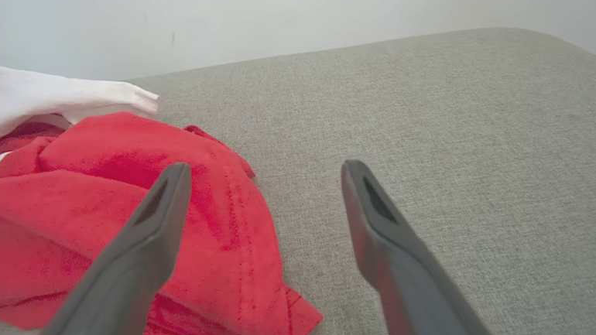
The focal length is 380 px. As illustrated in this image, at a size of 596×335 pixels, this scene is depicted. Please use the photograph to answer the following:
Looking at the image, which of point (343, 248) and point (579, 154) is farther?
point (579, 154)

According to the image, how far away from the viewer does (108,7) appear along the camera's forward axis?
558 mm

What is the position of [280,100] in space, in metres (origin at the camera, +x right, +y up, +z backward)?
(-0.014, 0.058, -0.331)

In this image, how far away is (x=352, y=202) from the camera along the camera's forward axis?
98 millimetres

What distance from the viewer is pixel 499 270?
0.603ft

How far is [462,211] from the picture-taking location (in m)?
0.21

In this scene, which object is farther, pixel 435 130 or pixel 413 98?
pixel 413 98

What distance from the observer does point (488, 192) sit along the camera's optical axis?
223mm

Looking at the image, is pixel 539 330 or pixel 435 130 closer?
pixel 539 330

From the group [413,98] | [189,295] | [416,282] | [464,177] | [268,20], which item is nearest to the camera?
[416,282]

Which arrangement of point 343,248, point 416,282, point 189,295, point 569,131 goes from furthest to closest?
point 569,131 → point 343,248 → point 189,295 → point 416,282

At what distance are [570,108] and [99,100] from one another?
1.126 ft

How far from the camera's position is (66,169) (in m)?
0.20

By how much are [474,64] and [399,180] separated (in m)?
0.20

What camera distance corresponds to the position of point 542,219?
0.671 ft

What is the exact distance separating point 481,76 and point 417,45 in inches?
4.24

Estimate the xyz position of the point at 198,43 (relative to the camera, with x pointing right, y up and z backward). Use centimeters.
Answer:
(-15.7, 19.9, -59.9)

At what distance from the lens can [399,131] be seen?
0.28 m

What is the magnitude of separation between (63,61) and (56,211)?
1.772 ft

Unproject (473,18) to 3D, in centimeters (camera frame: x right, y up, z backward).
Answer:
(28.4, 24.1, -61.6)

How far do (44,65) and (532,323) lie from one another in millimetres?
704

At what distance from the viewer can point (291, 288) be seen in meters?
0.17

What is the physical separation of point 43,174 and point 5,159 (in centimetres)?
4.2
